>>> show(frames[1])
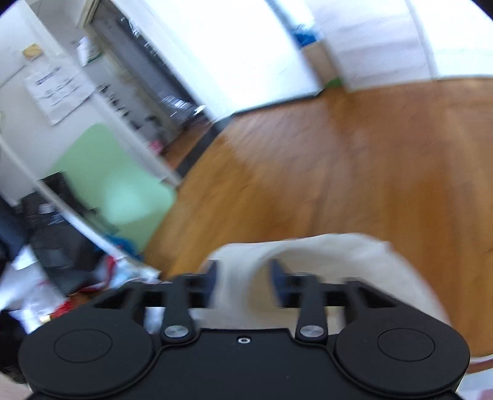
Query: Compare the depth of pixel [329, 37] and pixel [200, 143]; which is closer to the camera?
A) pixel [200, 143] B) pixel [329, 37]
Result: B) pixel [329, 37]
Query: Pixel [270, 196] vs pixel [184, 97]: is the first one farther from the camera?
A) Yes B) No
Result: B) No
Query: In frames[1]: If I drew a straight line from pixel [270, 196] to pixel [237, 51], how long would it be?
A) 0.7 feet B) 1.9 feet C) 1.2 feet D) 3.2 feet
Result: D) 3.2 feet
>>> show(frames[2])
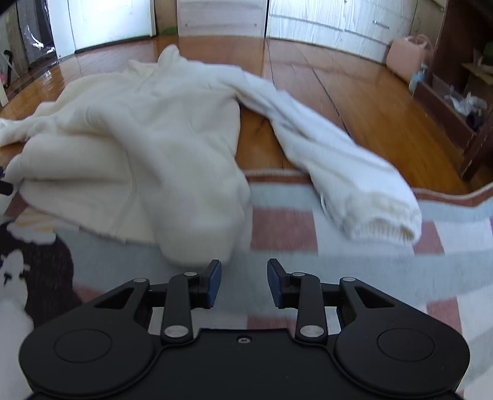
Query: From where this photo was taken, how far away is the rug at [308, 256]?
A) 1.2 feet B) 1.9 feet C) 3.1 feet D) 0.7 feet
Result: D) 0.7 feet
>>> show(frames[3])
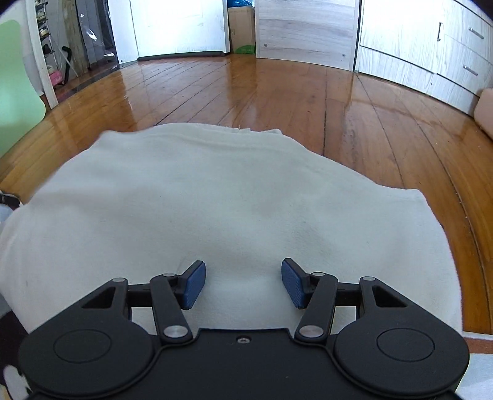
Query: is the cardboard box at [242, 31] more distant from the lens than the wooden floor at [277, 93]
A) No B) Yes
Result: B) Yes
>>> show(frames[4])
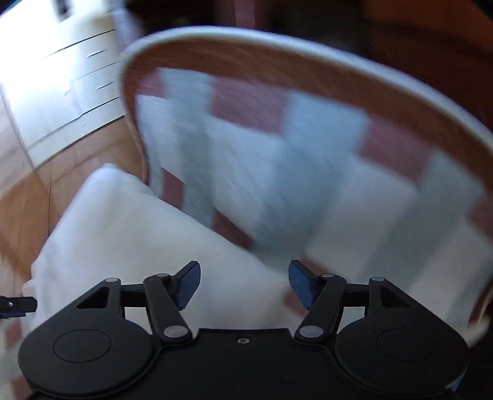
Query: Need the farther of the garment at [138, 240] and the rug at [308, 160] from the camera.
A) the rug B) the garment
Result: B) the garment
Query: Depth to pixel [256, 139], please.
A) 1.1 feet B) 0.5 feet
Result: B) 0.5 feet
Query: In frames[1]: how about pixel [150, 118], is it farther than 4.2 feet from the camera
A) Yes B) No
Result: A) Yes
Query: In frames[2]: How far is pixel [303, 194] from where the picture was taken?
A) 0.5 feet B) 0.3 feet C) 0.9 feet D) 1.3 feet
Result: C) 0.9 feet
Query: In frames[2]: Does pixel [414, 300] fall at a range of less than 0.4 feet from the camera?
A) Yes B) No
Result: B) No
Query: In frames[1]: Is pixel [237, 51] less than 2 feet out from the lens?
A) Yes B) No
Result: B) No
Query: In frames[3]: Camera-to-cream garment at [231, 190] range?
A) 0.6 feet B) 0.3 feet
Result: A) 0.6 feet
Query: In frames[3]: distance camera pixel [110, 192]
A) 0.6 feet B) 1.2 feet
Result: A) 0.6 feet
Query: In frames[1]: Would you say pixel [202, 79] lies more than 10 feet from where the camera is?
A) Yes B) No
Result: B) No
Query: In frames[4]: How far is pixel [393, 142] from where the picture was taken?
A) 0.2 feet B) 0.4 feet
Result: B) 0.4 feet
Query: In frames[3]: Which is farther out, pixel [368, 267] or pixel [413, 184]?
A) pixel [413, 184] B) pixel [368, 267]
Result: A) pixel [413, 184]
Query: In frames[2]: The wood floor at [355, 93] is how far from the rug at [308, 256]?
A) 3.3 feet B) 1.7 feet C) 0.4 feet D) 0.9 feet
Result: B) 1.7 feet
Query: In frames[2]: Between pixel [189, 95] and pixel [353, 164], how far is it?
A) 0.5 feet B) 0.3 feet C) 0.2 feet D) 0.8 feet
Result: D) 0.8 feet
